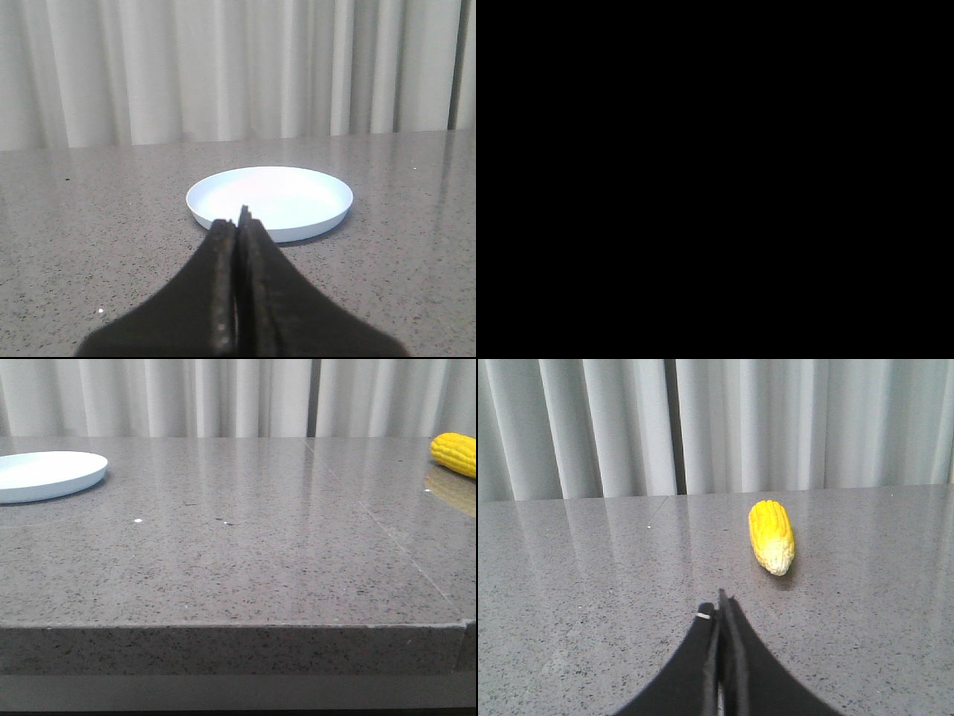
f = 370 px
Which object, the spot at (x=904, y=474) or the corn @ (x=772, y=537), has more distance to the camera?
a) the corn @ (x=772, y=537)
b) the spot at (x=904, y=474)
b) the spot at (x=904, y=474)
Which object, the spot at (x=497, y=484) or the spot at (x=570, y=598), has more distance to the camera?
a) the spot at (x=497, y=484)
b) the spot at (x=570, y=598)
a) the spot at (x=497, y=484)
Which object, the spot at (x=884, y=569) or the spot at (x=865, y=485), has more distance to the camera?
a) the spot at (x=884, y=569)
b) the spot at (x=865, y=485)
b) the spot at (x=865, y=485)
